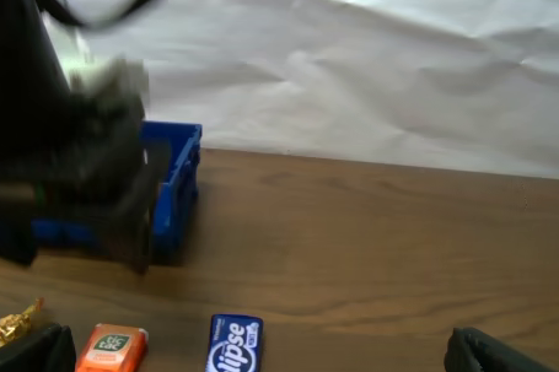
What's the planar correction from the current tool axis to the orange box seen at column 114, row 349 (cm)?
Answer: 10.3 left, 13.9 down
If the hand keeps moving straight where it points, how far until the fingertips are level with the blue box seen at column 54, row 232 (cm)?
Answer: 22.9
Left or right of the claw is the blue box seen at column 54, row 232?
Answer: left
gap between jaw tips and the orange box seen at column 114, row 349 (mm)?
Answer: 209
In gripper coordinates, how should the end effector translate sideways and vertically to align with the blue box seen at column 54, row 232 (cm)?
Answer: 19.3 left, 11.9 down
